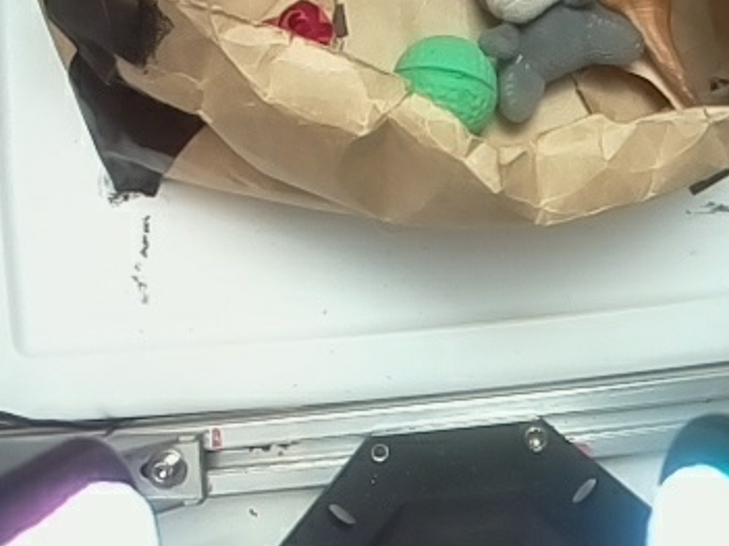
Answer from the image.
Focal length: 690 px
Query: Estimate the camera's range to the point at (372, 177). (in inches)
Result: 7.2 inches
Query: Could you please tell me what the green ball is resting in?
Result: A brown paper bag
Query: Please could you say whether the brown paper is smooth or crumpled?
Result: Crumpled
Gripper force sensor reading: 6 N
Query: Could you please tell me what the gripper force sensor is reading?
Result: The gripper force sensor is reading 6 N.
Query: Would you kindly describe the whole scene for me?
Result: A crumpled brown paper item with black markings lies on a white surface, holding a green ball, a grey rubbery-looking figure, a small red object and a shiny orange-brown item. Below it runs a metal rail, with a black gripper part at the bottom of the view and bright glare in both lower corners.
